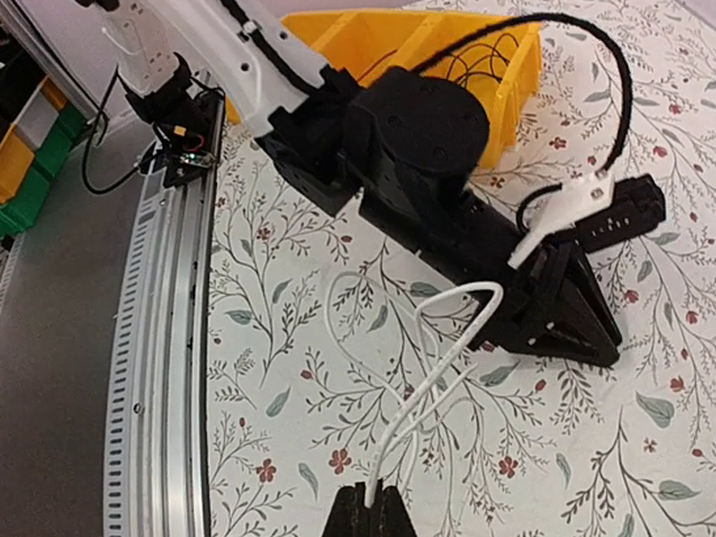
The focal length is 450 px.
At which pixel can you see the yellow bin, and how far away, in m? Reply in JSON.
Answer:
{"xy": [373, 29], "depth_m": 0.503}

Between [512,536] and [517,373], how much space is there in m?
0.116

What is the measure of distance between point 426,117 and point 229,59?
5.11 inches

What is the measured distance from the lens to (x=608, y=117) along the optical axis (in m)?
0.393

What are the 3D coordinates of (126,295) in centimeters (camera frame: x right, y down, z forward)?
(-27.6, 3.1, 48.3)

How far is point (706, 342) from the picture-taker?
0.259 m

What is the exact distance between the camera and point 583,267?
264 millimetres

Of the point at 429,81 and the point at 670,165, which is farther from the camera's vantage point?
the point at 670,165

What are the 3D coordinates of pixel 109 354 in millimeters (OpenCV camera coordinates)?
(-281, 96, 444)

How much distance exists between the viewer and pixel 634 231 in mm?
204

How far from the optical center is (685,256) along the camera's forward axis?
298 mm

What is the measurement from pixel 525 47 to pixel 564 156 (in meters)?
0.111

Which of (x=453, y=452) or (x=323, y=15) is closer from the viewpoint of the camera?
(x=453, y=452)

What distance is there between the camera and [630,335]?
28.6 cm

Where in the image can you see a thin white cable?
[462, 339]

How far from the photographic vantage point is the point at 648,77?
402 millimetres

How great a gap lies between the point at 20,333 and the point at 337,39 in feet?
2.000

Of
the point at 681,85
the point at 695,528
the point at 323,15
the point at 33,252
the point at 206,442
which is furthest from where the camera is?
the point at 33,252

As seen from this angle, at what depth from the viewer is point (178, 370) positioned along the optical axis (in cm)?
40.3
